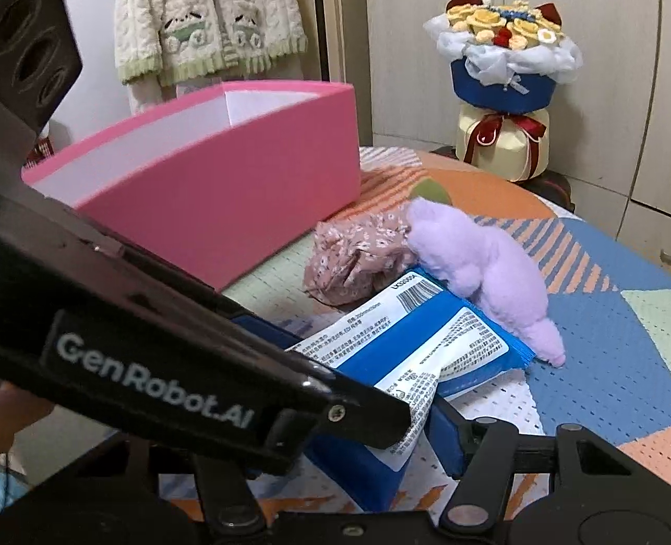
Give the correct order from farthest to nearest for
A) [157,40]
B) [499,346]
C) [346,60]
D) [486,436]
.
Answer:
[346,60] → [157,40] → [499,346] → [486,436]

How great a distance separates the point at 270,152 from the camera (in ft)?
0.875

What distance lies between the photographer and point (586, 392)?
0.599ft

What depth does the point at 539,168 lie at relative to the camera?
683 mm

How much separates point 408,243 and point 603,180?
799mm

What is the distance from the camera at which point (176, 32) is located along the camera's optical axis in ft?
2.712

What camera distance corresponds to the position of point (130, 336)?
5.2cm

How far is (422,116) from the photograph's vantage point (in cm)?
93.7

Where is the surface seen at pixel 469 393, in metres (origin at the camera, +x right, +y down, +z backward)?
(0.071, 0.063, -0.190)

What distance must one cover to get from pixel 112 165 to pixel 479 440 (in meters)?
0.412

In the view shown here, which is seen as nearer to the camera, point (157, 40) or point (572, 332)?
point (572, 332)

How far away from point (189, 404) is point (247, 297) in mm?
216

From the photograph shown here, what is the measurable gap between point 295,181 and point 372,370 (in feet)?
0.654

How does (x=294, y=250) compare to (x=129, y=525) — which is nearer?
(x=129, y=525)

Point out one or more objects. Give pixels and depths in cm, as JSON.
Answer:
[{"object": "open pink box", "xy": [222, 192], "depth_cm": 24.8}]

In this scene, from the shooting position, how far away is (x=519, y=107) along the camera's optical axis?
1.925 feet

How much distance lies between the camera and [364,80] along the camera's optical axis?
46.05 inches

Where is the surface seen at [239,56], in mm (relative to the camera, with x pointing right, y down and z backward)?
(-277, -626, -971)
